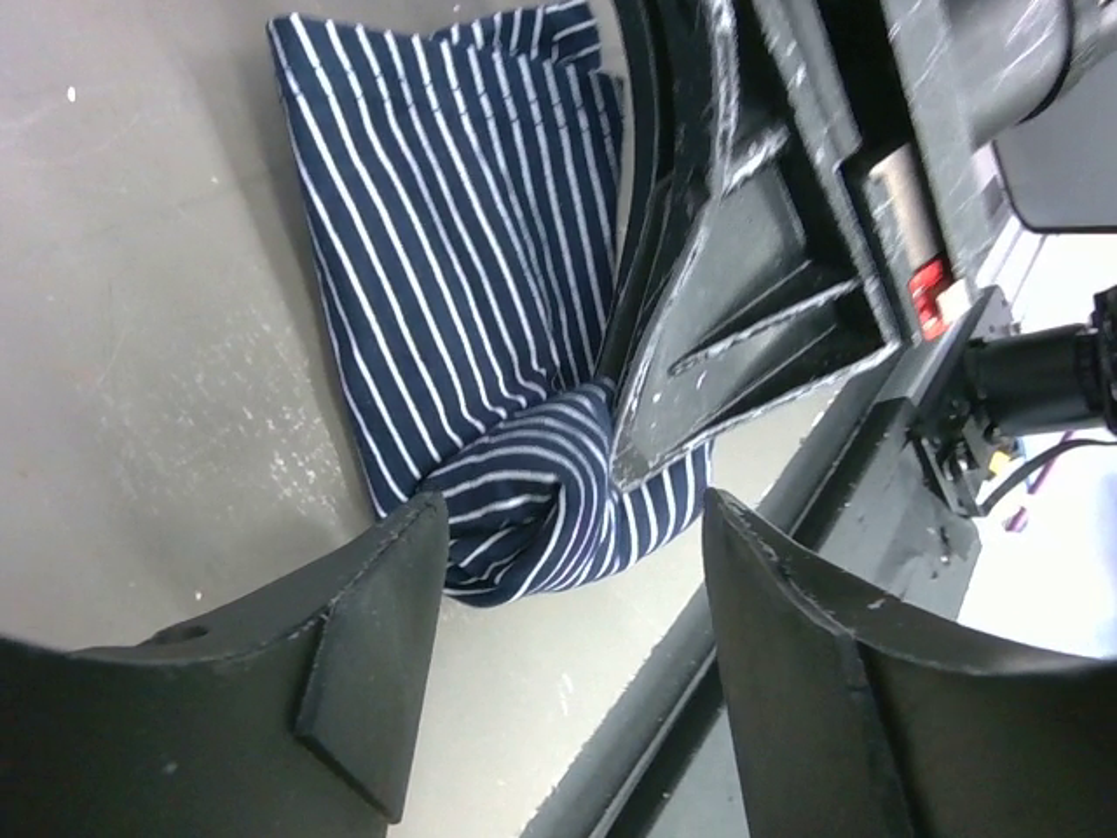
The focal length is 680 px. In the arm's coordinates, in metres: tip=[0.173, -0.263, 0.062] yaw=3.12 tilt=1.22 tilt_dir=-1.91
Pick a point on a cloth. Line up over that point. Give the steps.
Cloth: pixel (569, 533)
Spot straight below the gripper: (511, 515)
Gap right in the picture ≈ 0.013 m
Gap up in the picture ≈ -0.005 m
Picture right, in the arm's axes = (cos(yaw), sin(yaw)) = (cos(3.12), sin(3.12)) = (-1.000, 0.022)
Picture up, in the arm's axes = (-sin(yaw), cos(yaw)) = (-0.022, -1.000)
Move = gap right × picture right + gap up × picture up = 0.013 × (-1.000, 0.022) + (-0.005) × (-0.022, -1.000) = (-0.013, 0.005) m
Target = tip + move = (0.173, -0.263) + (-0.013, 0.005) = (0.160, -0.258) m
Length of the move = √((-0.013)² + 0.005²) = 0.014 m
Already lined up (within 0.02 m)? 0.014 < 0.02, so yes
